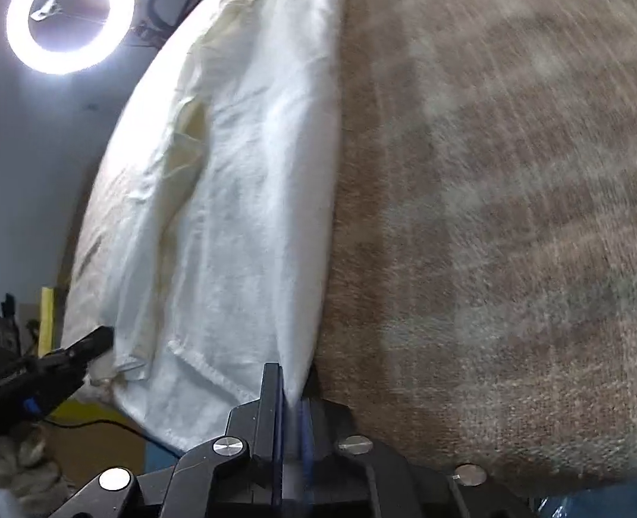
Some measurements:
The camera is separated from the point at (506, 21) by 105 mm.
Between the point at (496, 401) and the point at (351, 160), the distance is 101 mm.
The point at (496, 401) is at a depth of 81 mm.
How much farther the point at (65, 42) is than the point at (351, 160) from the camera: 348 mm.
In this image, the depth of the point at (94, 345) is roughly 227 mm.
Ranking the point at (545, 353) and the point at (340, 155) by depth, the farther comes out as the point at (340, 155).
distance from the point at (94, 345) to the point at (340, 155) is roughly 218 mm
